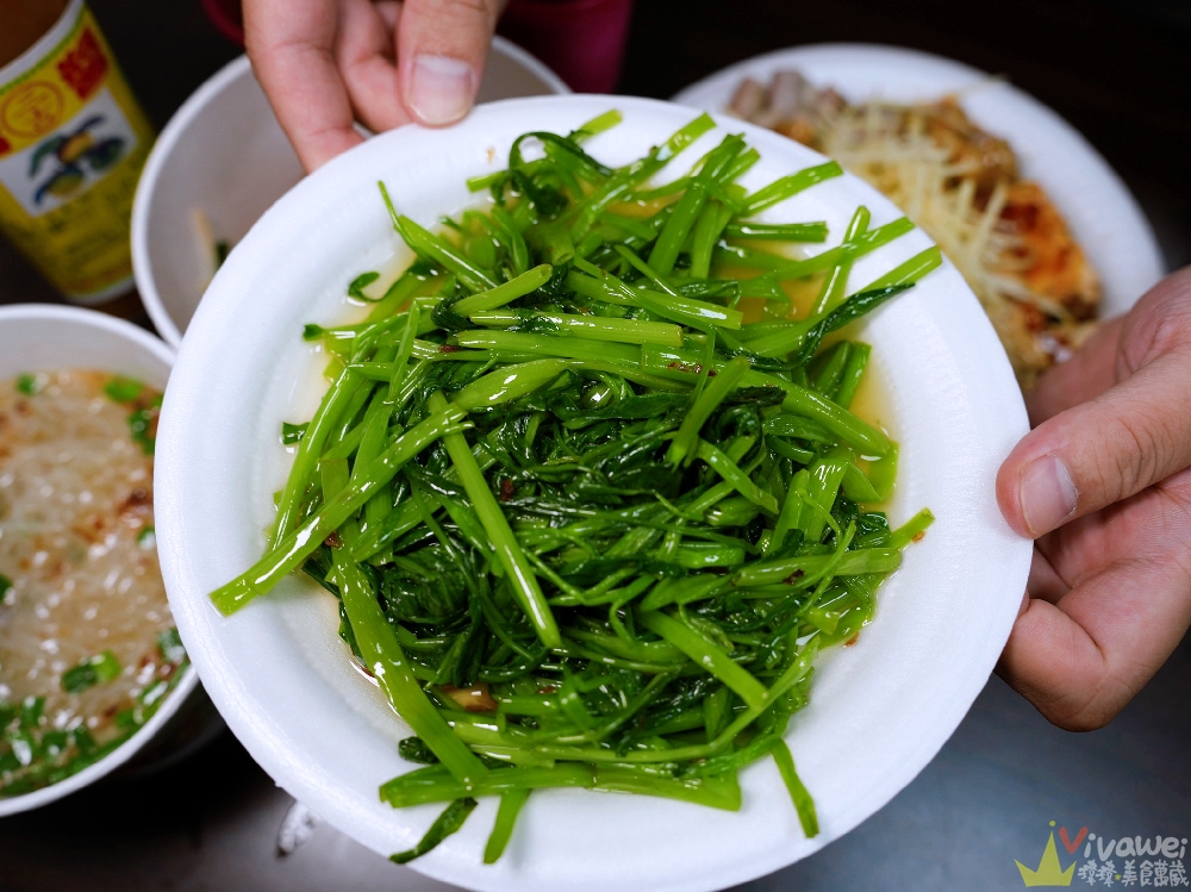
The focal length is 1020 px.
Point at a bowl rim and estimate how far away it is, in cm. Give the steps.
Position in the image: (185, 128)
Edges: (131, 231), (499, 35)
Size in the image = sqrt((499 - 131)^2 + (231 - 35)^2) = 417 px
Actual size ≈ 12.4 cm
Depth = focal length * actual size / size in the image = 1020 * 12.4 / 417 = 30.3 cm
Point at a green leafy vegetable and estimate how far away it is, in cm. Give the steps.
Position in the image: (599, 484)
Edges: (409, 859), (724, 138)
Size in the image = sqrt((724 - 409)^2 + (859 - 138)^2) = 787 px
Actual size ≈ 16.7 cm
Depth = focal length * actual size / size in the image = 1020 * 16.7 / 787 = 21.6 cm
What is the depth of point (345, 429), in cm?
22.8
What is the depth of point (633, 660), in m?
0.210
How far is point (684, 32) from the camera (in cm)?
41.0
